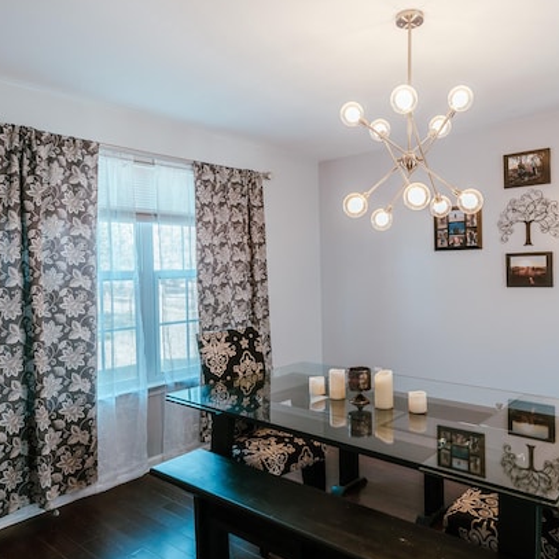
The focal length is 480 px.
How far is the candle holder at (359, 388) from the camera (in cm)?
240.4
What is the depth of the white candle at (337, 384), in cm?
236.3
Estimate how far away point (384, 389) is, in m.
2.193
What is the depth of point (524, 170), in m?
3.443
